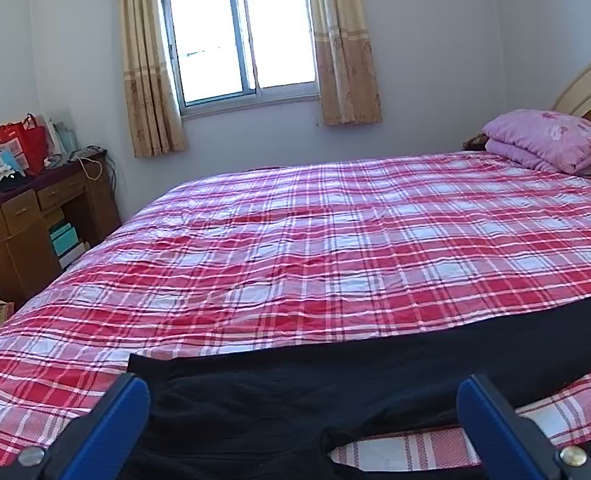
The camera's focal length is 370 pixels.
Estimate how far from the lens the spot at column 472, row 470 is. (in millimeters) Somewhere near 225 millimeters.
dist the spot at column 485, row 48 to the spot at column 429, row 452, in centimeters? That's roughly 264.0 centimeters.
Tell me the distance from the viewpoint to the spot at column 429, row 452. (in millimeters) Roughly 263 millimeters.
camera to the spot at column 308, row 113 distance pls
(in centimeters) The camera is 231.3 centimeters from the spot at column 308, row 113.
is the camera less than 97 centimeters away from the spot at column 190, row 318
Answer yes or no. Yes
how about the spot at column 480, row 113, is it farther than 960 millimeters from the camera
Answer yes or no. Yes
